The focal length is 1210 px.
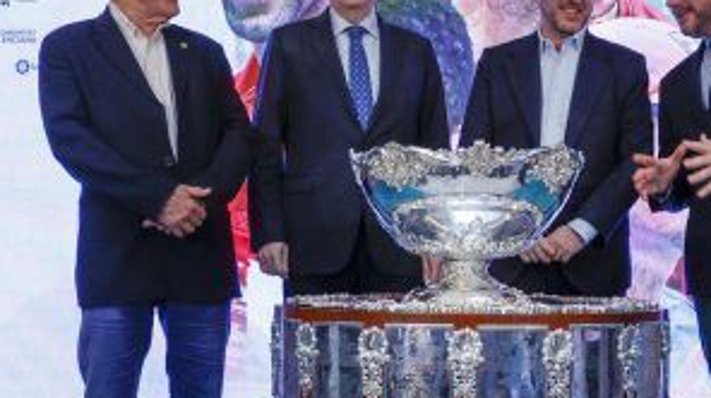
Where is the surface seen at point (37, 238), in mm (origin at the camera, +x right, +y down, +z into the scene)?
(-1252, 161, 4874)

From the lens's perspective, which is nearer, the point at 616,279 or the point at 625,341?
the point at 625,341

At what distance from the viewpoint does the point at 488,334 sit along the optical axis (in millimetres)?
1752

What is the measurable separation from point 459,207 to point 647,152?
1.04 m

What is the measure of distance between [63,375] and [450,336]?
3.41 m

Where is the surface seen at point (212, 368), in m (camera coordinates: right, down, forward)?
(-0.34, 0.40, 2.87)

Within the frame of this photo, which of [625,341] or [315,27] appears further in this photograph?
[315,27]

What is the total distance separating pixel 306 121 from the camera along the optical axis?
2.90m

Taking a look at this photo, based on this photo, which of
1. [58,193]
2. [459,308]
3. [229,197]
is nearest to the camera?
[459,308]

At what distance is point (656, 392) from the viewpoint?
190 centimetres

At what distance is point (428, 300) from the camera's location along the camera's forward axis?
1881mm

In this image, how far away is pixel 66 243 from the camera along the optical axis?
4.86 meters

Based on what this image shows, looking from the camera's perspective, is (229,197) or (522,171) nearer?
(522,171)

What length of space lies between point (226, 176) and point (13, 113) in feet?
7.84

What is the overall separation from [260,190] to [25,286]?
89.5 inches

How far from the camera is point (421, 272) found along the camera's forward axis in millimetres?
2831

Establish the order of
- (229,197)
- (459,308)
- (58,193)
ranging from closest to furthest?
(459,308) → (229,197) → (58,193)

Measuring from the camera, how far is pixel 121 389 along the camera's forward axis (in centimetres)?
275

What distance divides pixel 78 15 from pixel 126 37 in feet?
7.10

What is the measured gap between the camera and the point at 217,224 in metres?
2.85

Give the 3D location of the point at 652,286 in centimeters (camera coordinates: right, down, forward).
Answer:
(117, 34, 466)

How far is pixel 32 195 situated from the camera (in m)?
4.89

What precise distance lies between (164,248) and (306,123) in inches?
17.5
